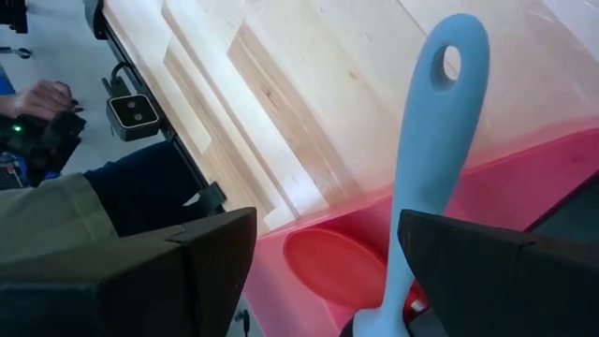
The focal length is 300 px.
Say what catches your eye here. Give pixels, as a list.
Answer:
- person [65, 202]

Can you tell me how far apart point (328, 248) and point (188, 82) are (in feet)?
0.75

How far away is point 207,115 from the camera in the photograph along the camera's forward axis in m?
0.32

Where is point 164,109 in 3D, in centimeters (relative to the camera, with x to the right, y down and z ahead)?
(-16.7, -7.5, 37.4)

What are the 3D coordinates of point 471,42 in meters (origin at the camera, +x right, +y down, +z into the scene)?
(0.044, -0.033, 0.078)

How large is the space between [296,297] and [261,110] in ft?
0.57

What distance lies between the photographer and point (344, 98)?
0.21 metres

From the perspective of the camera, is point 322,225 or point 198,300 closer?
point 198,300

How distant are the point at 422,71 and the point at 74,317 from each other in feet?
0.32

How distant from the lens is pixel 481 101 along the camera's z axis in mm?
83

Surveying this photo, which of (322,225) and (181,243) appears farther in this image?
(322,225)

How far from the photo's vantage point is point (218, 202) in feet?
1.14

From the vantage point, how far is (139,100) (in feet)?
1.20

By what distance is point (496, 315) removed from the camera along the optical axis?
0.210 ft

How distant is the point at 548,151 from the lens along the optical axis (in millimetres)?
148

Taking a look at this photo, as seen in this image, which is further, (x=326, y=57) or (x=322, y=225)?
(x=322, y=225)

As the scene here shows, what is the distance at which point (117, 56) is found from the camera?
0.41m

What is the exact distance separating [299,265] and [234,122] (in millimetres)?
148
